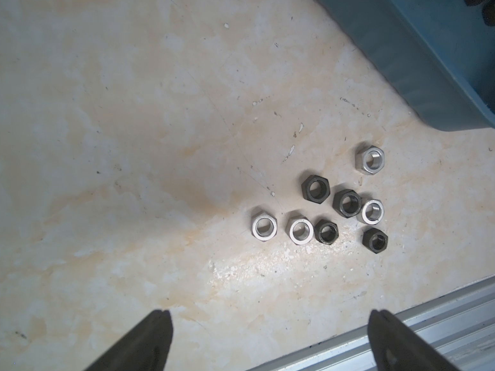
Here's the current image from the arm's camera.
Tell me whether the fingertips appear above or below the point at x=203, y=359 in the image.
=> above
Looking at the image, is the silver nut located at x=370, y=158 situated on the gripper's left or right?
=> right
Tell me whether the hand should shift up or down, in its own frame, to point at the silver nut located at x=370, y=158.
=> up
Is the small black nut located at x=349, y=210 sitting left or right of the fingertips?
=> right
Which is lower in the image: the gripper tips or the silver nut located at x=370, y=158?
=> the gripper tips
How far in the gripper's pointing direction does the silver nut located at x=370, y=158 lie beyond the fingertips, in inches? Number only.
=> 5.7
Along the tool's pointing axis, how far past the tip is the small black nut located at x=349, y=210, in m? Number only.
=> 0.118
